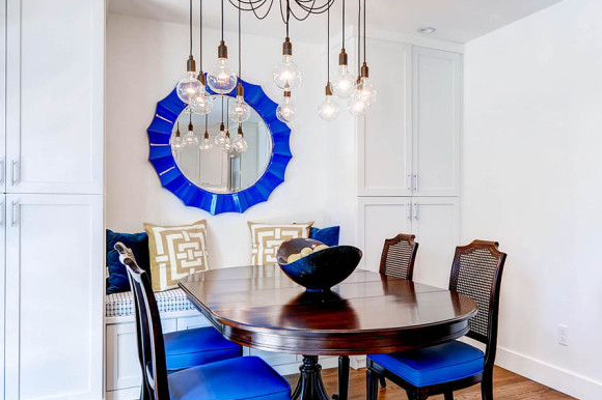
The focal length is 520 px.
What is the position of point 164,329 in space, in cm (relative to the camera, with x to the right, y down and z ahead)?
(-82, 80, 333)

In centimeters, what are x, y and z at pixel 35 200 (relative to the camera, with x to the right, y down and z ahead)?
(-141, 1, 304)

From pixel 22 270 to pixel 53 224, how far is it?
287 millimetres

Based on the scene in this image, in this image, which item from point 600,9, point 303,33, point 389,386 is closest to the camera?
point 600,9

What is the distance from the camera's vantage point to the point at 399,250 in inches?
121

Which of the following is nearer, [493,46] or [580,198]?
[580,198]

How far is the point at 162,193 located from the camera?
3894mm

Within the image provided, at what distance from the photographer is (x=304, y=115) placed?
13.9 feet

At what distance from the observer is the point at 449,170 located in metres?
4.06

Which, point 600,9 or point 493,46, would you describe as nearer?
point 600,9

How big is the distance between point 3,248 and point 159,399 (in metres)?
1.62

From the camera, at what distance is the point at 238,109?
304cm

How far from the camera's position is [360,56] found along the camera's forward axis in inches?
149

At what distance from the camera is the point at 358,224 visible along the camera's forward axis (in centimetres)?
380

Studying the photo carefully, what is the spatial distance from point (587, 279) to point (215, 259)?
8.42 ft

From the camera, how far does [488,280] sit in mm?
2404

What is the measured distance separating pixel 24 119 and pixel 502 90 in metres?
3.03

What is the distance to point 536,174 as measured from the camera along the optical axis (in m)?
3.32

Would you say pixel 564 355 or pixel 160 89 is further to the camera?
pixel 160 89

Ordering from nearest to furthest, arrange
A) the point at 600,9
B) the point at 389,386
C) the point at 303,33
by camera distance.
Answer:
1. the point at 600,9
2. the point at 389,386
3. the point at 303,33

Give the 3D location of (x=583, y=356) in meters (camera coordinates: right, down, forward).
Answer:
(1.71, 0.95, 2.93)

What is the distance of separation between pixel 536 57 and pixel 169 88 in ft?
8.45

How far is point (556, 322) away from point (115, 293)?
2.79 metres
